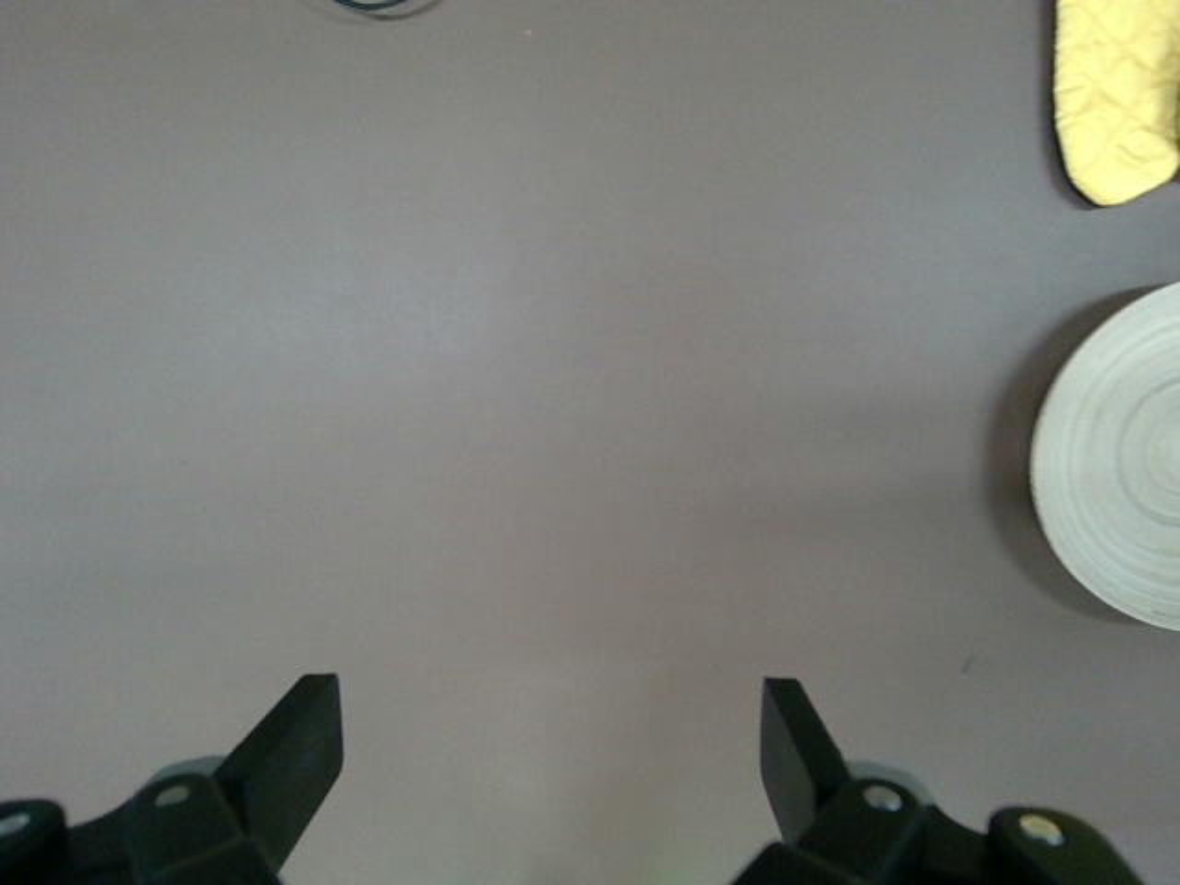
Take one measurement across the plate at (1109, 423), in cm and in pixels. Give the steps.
Real size ~ 23.5 cm
Opposite edges: (1105, 323), (1105, 600)
Apparent size = 600 - 323 = 277 px
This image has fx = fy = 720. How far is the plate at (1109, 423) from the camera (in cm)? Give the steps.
Depth = focal length * real size / apparent size = 720 * 23.5 / 277 = 61.1 cm
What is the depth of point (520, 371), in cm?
63.3
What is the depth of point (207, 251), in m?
0.63
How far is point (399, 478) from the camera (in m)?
0.65
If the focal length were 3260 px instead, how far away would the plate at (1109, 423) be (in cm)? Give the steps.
Depth = focal length * real size / apparent size = 3260 * 23.5 / 277 = 276.6 cm
